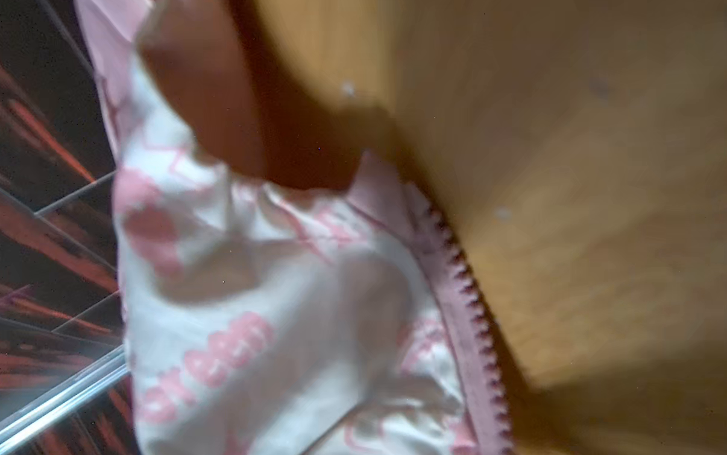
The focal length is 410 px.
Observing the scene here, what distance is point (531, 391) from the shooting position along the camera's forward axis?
0.085m

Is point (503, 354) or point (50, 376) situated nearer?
point (503, 354)

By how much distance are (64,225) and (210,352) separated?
476mm

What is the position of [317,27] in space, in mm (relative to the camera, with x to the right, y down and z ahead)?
(-8, -37, 86)

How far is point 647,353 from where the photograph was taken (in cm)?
5.1

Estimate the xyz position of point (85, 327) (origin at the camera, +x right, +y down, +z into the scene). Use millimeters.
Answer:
(-414, 146, 683)

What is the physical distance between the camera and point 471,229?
7.4 cm

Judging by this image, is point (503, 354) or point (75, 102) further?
point (75, 102)

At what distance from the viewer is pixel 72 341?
0.693 m

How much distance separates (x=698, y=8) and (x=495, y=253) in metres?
0.047

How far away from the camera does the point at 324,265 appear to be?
0.305ft

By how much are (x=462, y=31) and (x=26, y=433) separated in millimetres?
1016

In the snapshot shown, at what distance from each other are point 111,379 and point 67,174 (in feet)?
1.780

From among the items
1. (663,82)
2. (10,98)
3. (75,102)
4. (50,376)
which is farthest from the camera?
(50,376)

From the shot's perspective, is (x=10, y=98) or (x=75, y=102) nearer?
(x=10, y=98)

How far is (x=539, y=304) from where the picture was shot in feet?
0.220

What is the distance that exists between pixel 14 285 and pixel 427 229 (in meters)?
0.588

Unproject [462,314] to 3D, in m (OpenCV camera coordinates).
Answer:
(0.020, 0.016, 0.078)

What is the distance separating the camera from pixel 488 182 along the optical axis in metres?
0.063

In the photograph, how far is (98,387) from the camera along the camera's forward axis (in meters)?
0.829

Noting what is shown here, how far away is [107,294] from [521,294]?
70.2 centimetres

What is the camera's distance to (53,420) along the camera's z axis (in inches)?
31.86

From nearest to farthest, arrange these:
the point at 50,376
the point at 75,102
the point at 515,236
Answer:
the point at 515,236 → the point at 75,102 → the point at 50,376
